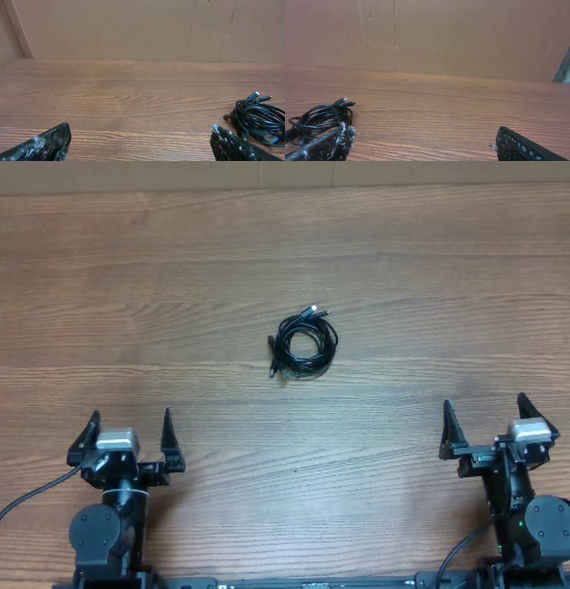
How far forward must the end effector still travel before its fingertips draw level with the blue plug @ (274, 140)?
A: 0.23 m B: 0.12 m C: 0.07 m
Answer:
B
The gripper must shift which way to line up with the blue plug @ (274, 140), left or right?
A: right B: left
Answer:
A
Which way, up or down in its own camera frame, should the end effector shift to point directly at the blue plug @ (274, 140)?
A: up B: down
Answer:
B
